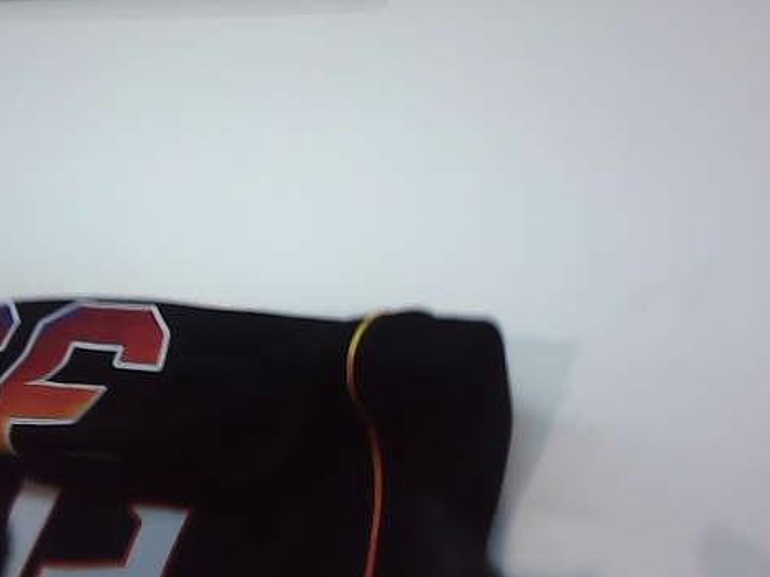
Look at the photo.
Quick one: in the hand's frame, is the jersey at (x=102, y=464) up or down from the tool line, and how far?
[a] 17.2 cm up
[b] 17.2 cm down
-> b
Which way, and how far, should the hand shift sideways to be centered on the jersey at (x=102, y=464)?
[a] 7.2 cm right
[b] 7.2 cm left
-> b
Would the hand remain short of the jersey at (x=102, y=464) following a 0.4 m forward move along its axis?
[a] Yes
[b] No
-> b
